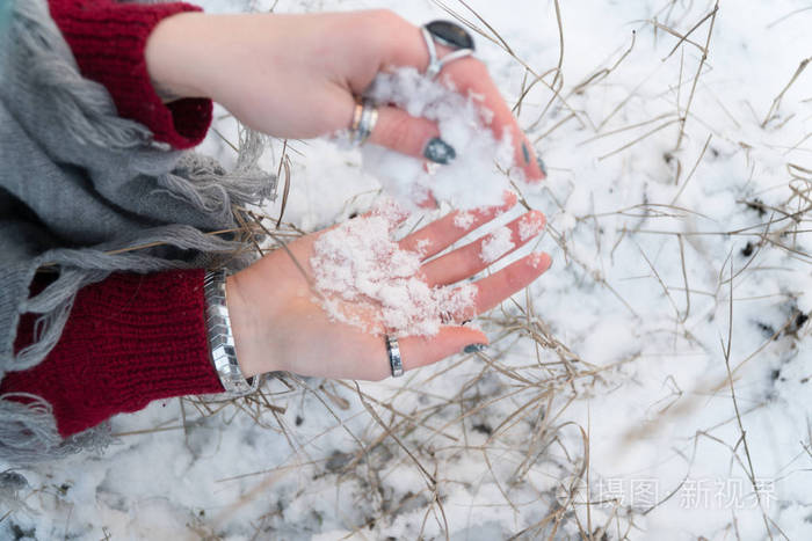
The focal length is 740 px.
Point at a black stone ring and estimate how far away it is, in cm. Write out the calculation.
Position in the image: (447, 39)
Endpoints: (426, 74), (458, 24)
Size in pixels = √((458 − 426)² + (74 − 24)²) = 59 px
True size ≈ 2.7 cm
Depth = focal length × true size / size in pixels = 740 × 2.7 / 59 = 33.9 cm
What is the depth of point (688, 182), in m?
0.489
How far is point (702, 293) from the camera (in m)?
0.482
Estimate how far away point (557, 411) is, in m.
0.477
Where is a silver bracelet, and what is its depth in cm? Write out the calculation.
Position in the image: (224, 338)
Endpoints: (207, 271), (238, 395)
Size in pixels = √((238 − 207)² + (395 − 271)²) = 128 px
True size ≈ 7.0 cm
Depth = focal length × true size / size in pixels = 740 × 7.0 / 128 = 40.5 cm
